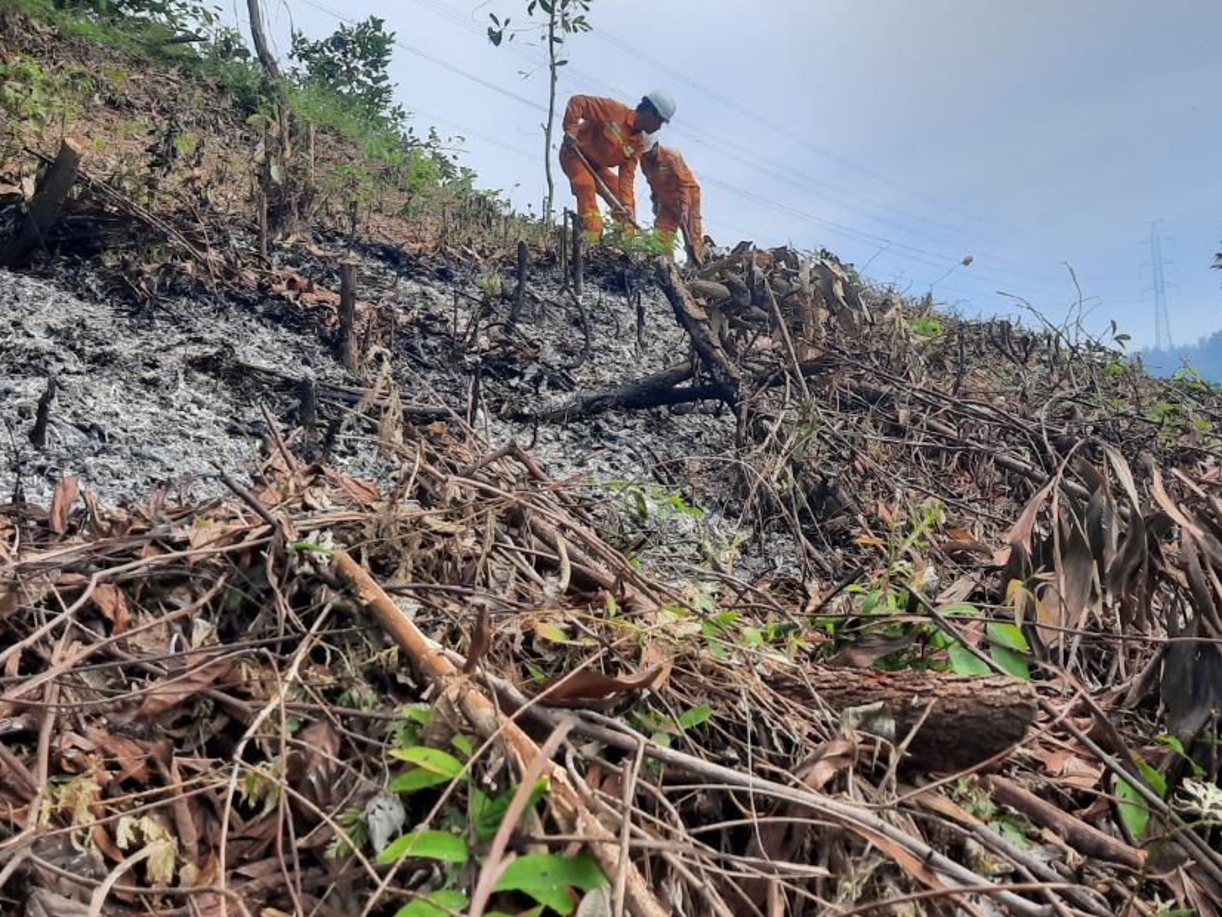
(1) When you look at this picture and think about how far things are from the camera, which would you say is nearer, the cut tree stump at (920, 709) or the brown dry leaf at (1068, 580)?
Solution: Closer: the cut tree stump
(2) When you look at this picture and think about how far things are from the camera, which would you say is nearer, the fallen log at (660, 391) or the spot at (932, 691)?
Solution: Closer: the spot at (932, 691)
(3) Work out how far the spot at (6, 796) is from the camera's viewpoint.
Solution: It's roughly 174.8cm from the lens.
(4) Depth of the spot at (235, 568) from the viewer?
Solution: 207.2cm from the camera.
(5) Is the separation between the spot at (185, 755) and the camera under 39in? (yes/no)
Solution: No.
